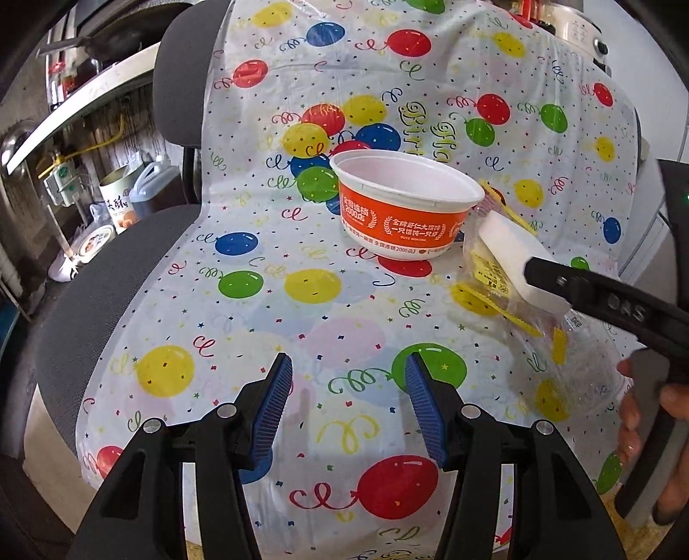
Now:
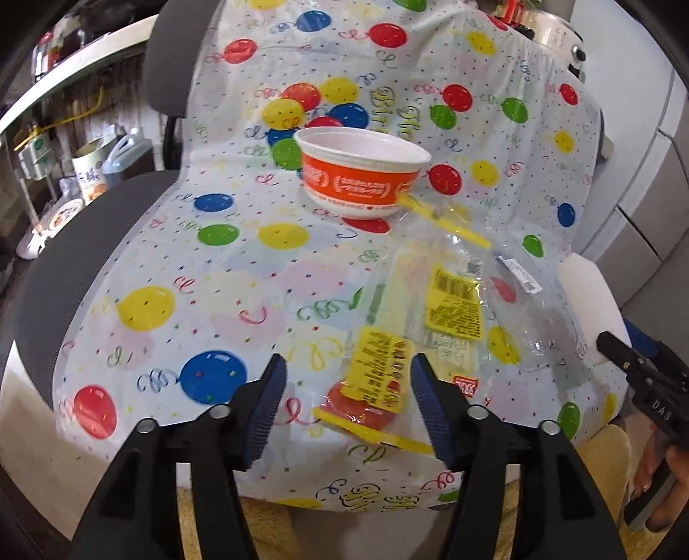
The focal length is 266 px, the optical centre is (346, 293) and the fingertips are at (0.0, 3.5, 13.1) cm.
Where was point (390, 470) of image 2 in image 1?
[422, 545]
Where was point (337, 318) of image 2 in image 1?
[373, 391]
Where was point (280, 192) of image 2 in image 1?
[308, 229]
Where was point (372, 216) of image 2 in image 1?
[415, 257]
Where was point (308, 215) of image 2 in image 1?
[340, 257]
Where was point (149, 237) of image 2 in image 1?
[168, 286]
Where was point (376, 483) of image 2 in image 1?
[407, 549]
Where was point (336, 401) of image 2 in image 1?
[368, 485]
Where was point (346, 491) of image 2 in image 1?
[376, 557]
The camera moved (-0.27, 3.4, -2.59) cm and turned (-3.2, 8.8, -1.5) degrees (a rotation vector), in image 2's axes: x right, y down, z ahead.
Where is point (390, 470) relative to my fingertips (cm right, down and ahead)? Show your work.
Match in image 1: (422, 545)
Lens distortion: too large to triangulate
Depth ≈ 13.9 cm
Right of the camera ≈ 2.8 cm
Down from the camera ≈ 11.2 cm
From the fingertips = (right, down, depth) - fingertips = (2.8, 11.2, 13.9) - (0.0, 3.5, 13.1) = (2.8, 7.7, 0.8) cm
Would the fingertips close on that exact spot? no
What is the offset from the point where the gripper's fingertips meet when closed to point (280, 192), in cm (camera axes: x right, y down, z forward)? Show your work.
Match in image 1: (308, 229)
Lens distortion: too large to triangulate
Depth ≈ 29.8 cm
Right of the camera ≈ -8.0 cm
Down from the camera ≈ -12.2 cm
From the fingertips = (right, down, depth) - fingertips = (-8.0, -12.2, 29.8) - (0.0, 3.5, 13.1) = (-8.0, -15.7, 16.7) cm
Would the fingertips close on that exact spot? no
